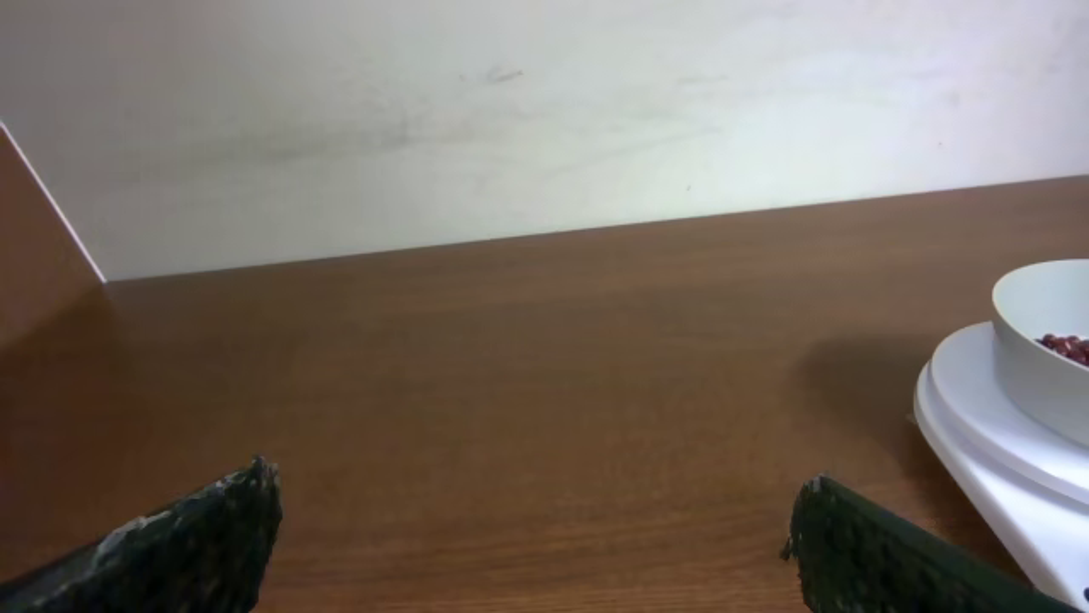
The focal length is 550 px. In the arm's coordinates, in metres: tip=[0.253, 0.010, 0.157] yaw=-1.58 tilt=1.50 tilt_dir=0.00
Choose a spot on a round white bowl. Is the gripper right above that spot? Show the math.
Round white bowl: pixel (1042, 295)
Going straight down, the gripper lands: below the picture
Error right in the picture ≈ 0.257 m
Error up in the picture ≈ 0.194 m
Picture right, in the arm's axes = (cos(yaw), sin(yaw)) = (cos(-1.58), sin(-1.58)) = (-0.009, -1.000)
Picture up, in the arm's axes = (-sin(yaw), cos(yaw)) = (1.000, -0.009)
Move = error right · picture right + error up · picture up = 0.257 · (-0.009, -1.000) + 0.194 · (1.000, -0.009) = (0.192, -0.259) m
Goal = tip + move = (0.253, 0.010) + (0.192, -0.259) = (0.445, -0.249) m
Length of the move = √(0.192² + (-0.259)²) = 0.322 m
Lined up (within 0.02 m)? 0.322 ≥ 0.02, so no
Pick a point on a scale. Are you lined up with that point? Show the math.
Scale: pixel (1018, 469)
Going straight down, the gripper lands: below the picture
Error right in the picture ≈ 0.199 m
Error up in the picture ≈ 0.115 m
Picture right, in the arm's axes = (cos(yaw), sin(yaw)) = (cos(-1.58), sin(-1.58)) = (-0.009, -1.000)
Picture up, in the arm's axes = (-sin(yaw), cos(yaw)) = (1.000, -0.009)
Move = error right · picture right + error up · picture up = 0.199 · (-0.009, -1.000) + 0.115 · (1.000, -0.009) = (0.113, -0.200) m
Goal = tip + move = (0.253, 0.010) + (0.113, -0.200) = (0.366, -0.190) m
Length of the move = √(0.113² + (-0.200)²) = 0.230 m
Lined up (within 0.02 m)? 0.230 ≥ 0.02, so no
